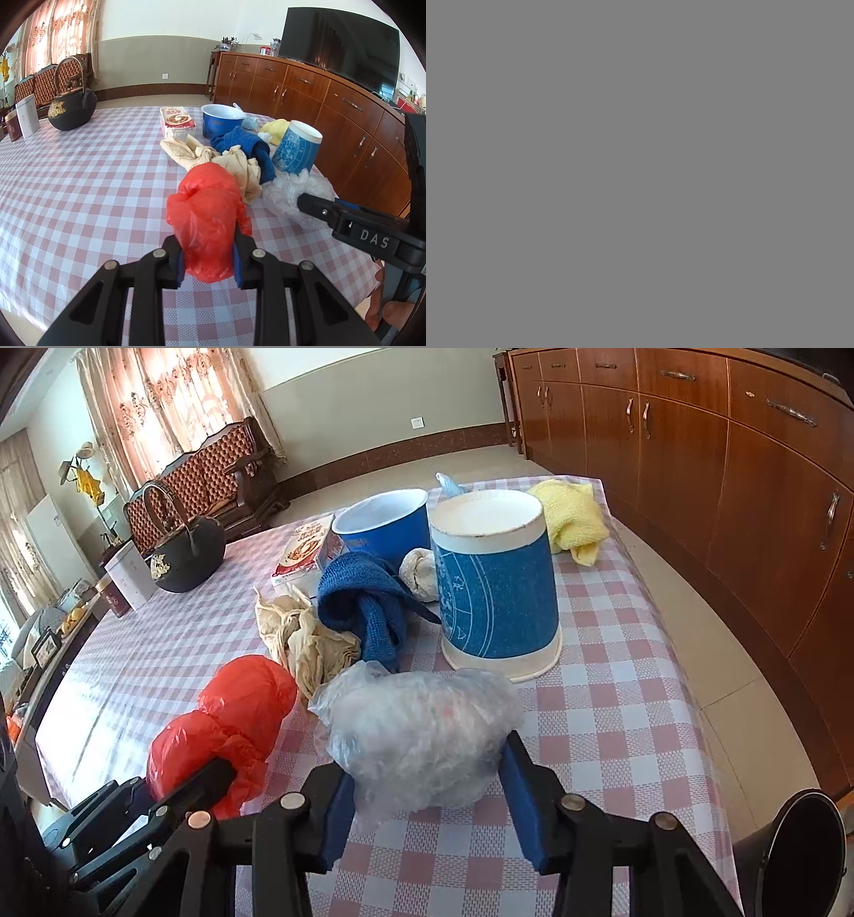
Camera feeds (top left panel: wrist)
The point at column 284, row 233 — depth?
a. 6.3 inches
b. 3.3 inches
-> a
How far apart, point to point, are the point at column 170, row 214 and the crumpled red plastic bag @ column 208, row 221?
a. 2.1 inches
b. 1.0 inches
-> b
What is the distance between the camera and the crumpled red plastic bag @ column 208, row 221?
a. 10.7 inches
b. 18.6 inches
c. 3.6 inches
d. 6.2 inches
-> c
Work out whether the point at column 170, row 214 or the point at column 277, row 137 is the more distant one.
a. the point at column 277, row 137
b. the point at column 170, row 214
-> a
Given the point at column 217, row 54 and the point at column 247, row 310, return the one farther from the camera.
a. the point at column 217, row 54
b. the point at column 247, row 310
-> a
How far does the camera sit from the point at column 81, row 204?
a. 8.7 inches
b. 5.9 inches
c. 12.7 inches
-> b
